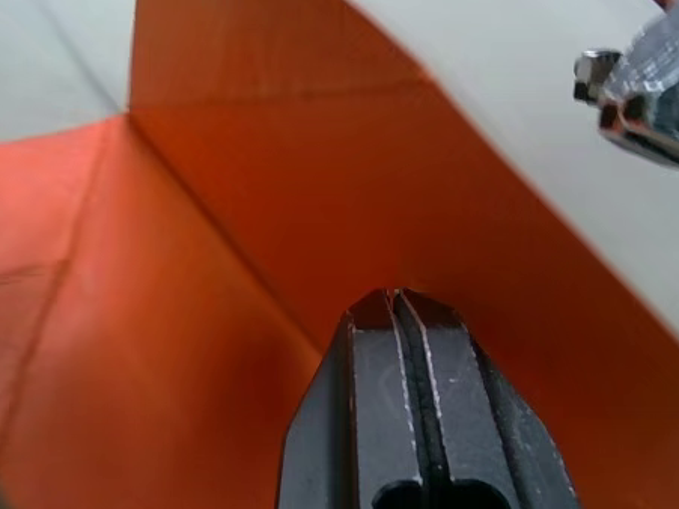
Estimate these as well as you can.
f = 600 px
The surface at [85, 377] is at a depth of 4.3 inches.
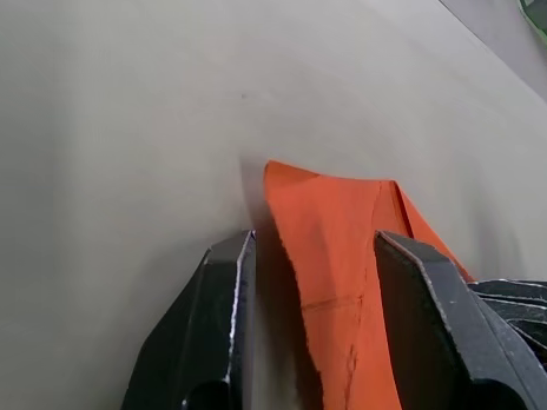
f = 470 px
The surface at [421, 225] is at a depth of 6.3 inches.
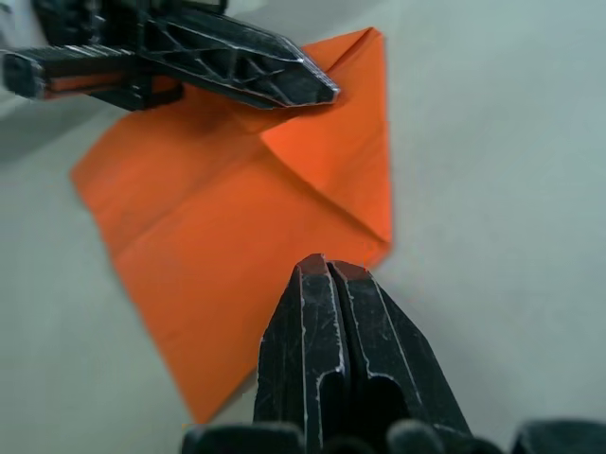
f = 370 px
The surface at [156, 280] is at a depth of 5.0 inches.
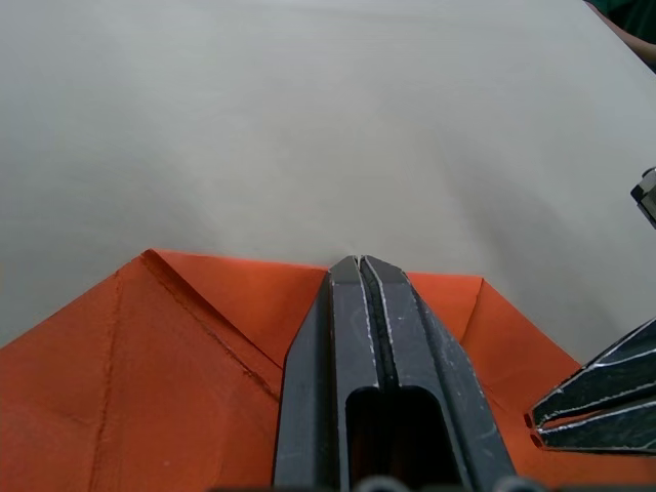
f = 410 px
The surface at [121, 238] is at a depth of 3.5 inches.
